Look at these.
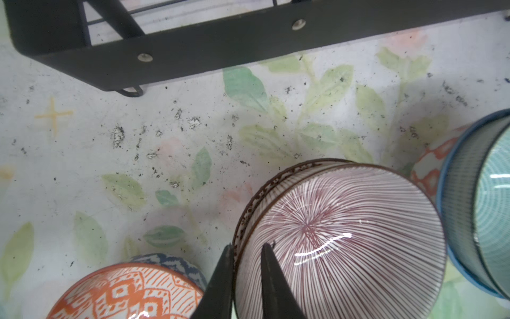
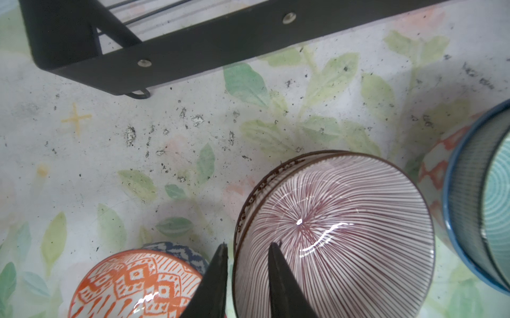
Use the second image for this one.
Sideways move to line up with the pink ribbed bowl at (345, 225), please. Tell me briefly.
Probably 6.6 cm to the right.

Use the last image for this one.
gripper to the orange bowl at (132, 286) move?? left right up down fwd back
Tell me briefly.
Move the gripper 10.5 cm to the left, 8.8 cm down and 3.5 cm forward.

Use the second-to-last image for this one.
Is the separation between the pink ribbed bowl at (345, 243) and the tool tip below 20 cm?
yep

